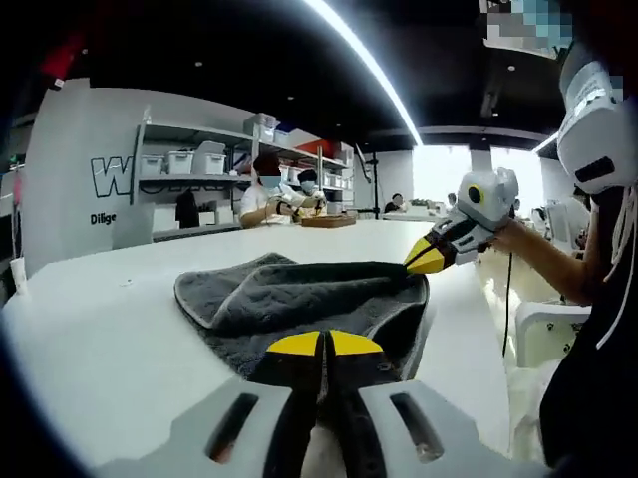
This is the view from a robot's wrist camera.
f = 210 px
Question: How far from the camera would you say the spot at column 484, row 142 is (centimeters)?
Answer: 418.1 cm

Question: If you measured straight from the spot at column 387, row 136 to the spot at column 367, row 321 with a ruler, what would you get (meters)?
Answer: 6.457 m

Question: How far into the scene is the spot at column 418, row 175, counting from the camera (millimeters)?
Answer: 5541 mm

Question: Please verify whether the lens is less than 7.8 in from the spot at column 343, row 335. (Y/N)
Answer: Y

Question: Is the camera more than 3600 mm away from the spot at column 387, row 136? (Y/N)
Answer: Y

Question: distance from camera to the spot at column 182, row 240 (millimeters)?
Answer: 901 mm

